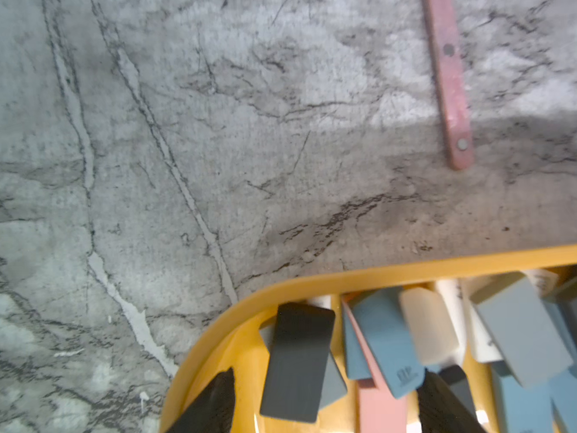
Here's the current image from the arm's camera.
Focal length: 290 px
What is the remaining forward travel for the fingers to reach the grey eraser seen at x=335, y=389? Around 0.7 inches forward.
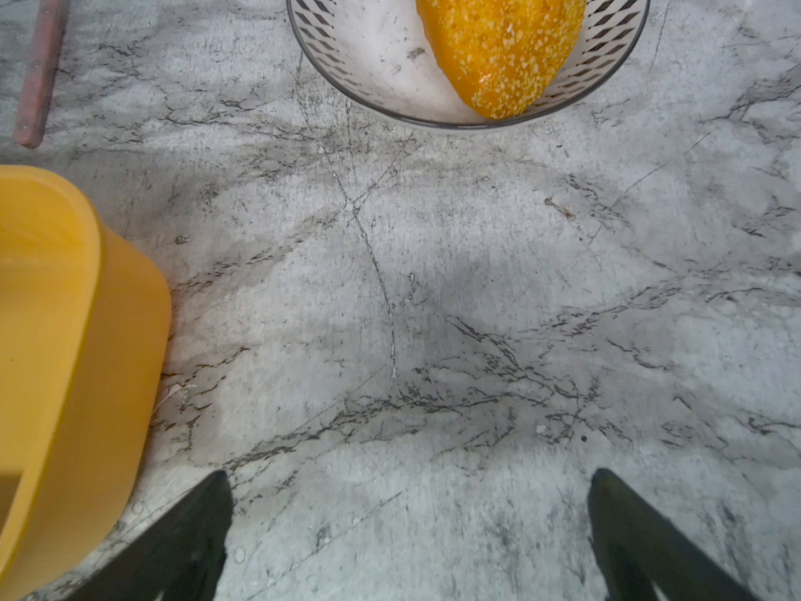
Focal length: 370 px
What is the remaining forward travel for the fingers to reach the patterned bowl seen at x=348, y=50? Around 8.3 inches forward.
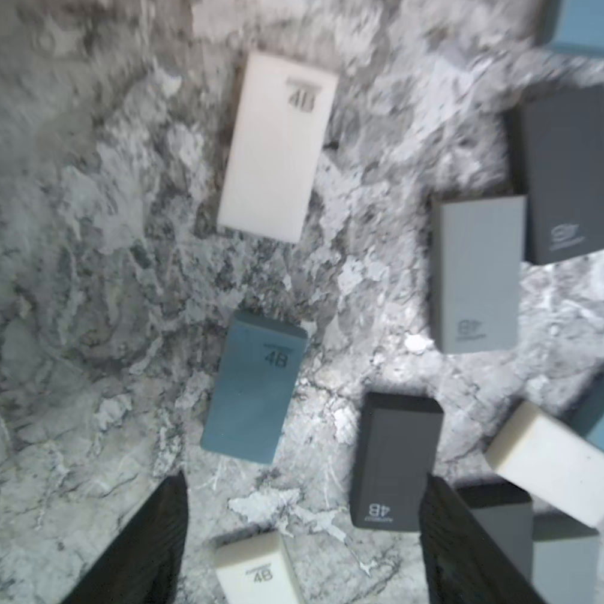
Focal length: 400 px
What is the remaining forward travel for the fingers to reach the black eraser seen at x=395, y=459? Around 1.2 inches forward.
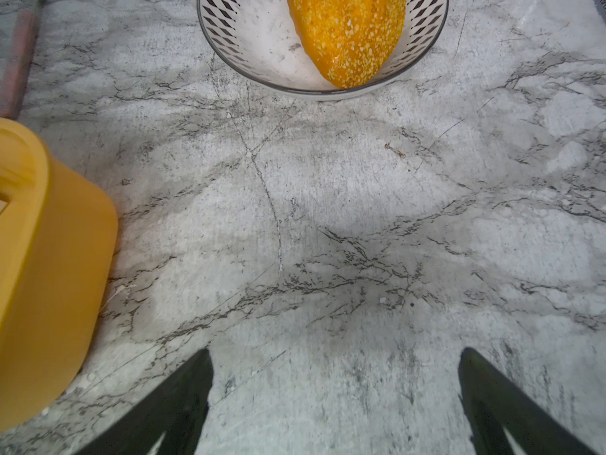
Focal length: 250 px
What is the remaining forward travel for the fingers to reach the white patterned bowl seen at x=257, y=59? Around 8.0 inches forward.
